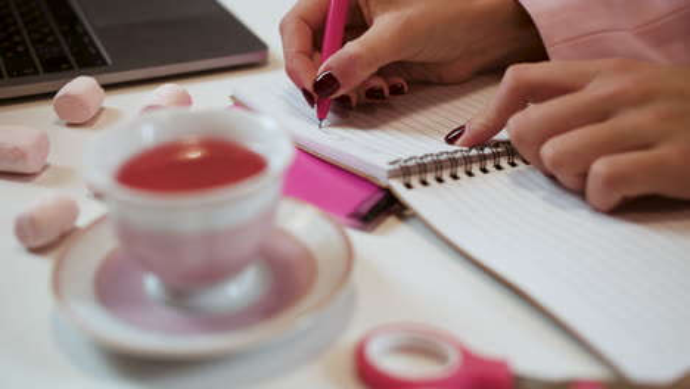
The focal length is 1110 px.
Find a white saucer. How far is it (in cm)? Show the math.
Position in the image: (204, 335)
Edges: (62, 308), (351, 273)
Size in pixels = sqrt((351 - 62)^2 + (308 - 273)^2) = 291 px
Actual size: about 13.3 cm
Depth = focal length * actual size / size in pixels = 1110 * 13.3 / 291 = 50.7 cm
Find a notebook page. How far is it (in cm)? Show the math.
Position in the image: (370, 121)
Edges: (238, 95), (479, 109)
Size in pixels = sqrt((479 - 238)^2 + (109 - 95)^2) = 241 px
Actual size: about 15.5 cm
Depth = focal length * actual size / size in pixels = 1110 * 15.5 / 241 = 71.4 cm
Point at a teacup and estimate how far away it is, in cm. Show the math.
Position in the image: (190, 199)
Edges: (105, 199), (280, 184)
Size in pixels = sqrt((280 - 105)^2 + (199 - 184)^2) = 176 px
Actual size: about 7.8 cm
Depth = focal length * actual size / size in pixels = 1110 * 7.8 / 176 = 49.2 cm
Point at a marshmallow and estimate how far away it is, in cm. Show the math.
Position in the image: (46, 221)
Edges: (16, 237), (75, 204)
Size in pixels = sqrt((75 - 16)^2 + (237 - 204)^2) = 68 px
Actual size: about 3.5 cm
Depth = focal length * actual size / size in pixels = 1110 * 3.5 / 68 = 57.1 cm
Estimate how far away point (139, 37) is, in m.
0.843
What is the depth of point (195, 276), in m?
0.495
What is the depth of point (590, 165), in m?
0.613
